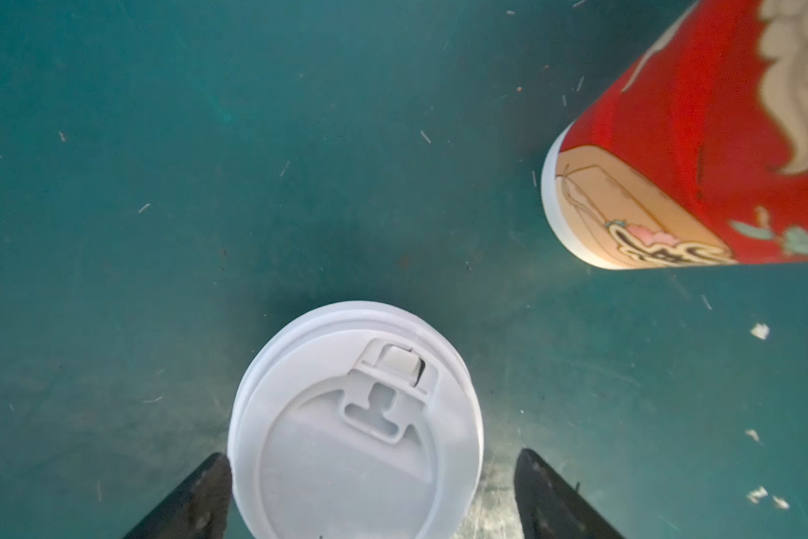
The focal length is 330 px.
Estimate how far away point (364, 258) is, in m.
0.124
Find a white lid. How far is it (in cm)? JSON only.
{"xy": [315, 459], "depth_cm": 10.9}
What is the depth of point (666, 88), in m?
0.073
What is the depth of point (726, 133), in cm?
6.2
